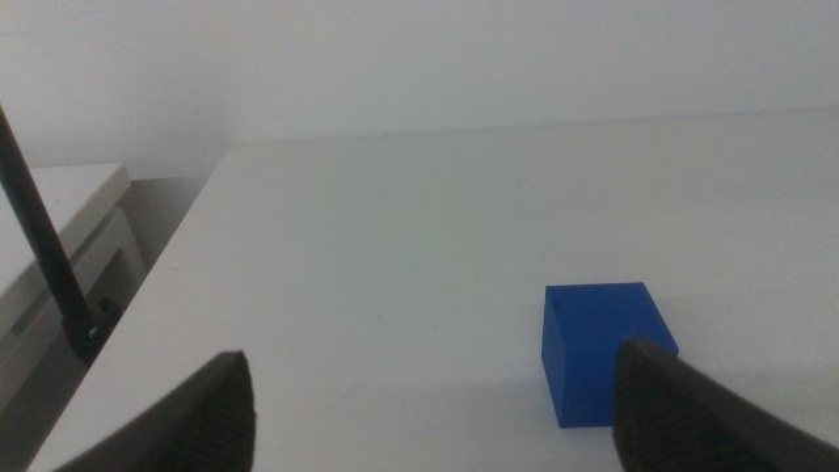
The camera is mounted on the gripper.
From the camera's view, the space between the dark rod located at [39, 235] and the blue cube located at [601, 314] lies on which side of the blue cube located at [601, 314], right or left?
left
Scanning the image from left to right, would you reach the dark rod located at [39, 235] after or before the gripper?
before
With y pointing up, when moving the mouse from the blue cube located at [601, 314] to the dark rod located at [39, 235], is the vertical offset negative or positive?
positive
